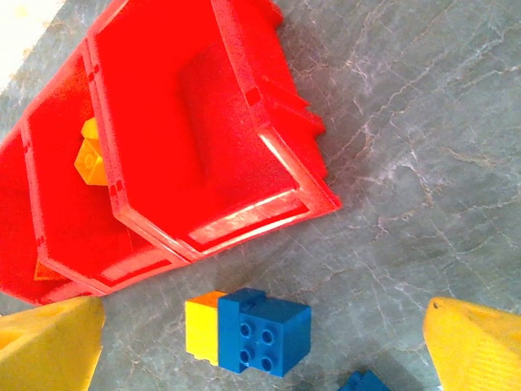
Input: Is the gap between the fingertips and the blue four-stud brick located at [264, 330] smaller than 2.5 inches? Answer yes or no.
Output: no
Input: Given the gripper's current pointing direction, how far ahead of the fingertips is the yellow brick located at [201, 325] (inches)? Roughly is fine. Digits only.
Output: 4
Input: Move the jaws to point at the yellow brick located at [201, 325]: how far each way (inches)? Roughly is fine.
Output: left: 2, down: 4
